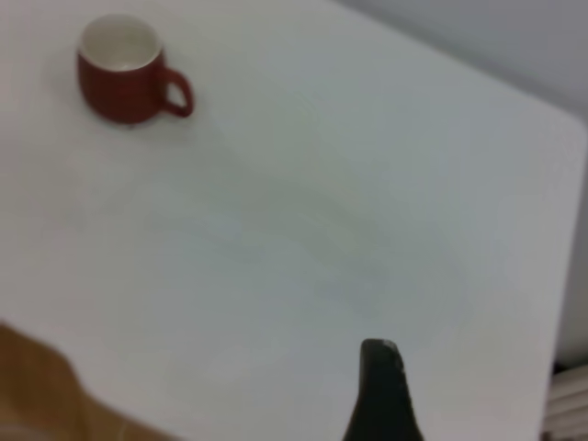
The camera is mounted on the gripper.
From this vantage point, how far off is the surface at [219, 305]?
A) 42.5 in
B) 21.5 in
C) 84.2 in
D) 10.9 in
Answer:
B
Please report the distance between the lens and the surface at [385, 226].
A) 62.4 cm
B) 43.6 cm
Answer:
A
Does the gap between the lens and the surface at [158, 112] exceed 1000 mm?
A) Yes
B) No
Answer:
B
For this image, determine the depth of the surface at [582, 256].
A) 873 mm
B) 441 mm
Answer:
A
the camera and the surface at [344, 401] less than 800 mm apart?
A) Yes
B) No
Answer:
A
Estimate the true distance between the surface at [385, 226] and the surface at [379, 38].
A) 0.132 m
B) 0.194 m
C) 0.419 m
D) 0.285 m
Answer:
D
